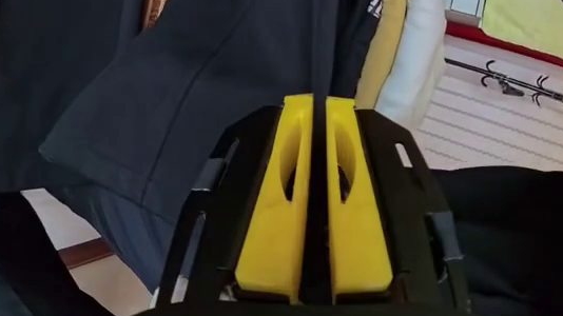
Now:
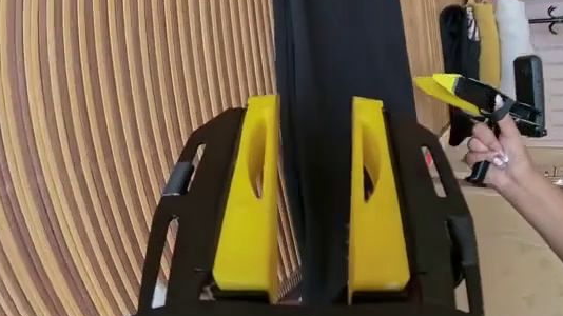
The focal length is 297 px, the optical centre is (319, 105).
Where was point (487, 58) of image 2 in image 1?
[382, 43]
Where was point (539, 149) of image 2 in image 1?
hidden
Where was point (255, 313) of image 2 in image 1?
on the gripper
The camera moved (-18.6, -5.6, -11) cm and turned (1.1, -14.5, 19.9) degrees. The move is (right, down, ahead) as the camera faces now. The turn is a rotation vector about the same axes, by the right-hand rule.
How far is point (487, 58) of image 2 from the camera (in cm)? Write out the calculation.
In image 1: (382, 43)
Lens distortion: too large to triangulate
Depth ≈ 62.5 cm
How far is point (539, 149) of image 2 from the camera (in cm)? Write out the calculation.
In image 1: hidden, so can't triangulate
Depth ≈ 197.7 cm
